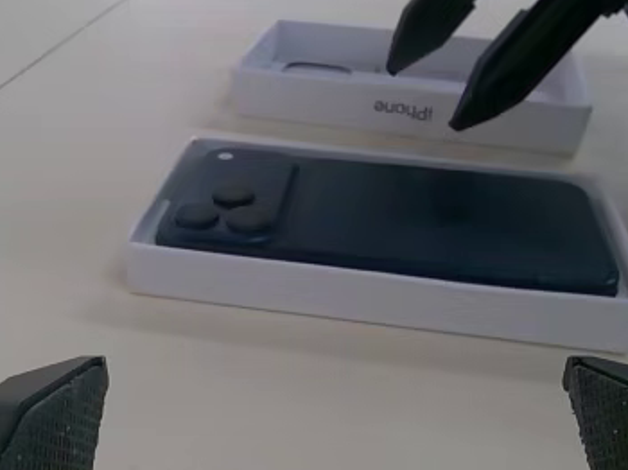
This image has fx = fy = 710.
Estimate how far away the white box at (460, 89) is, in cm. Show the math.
Actual size ≈ 18.6 cm
Opposite edges: (239, 64), (590, 104)
Size in pixels = sqrt((590 - 239)^2 + (104 - 64)^2) = 353 px
Distance = focal length * actual size / size in pixels = 710 * 18.6 / 353 = 37.4 cm
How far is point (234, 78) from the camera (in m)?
0.379
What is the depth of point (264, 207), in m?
0.257
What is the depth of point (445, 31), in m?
0.350
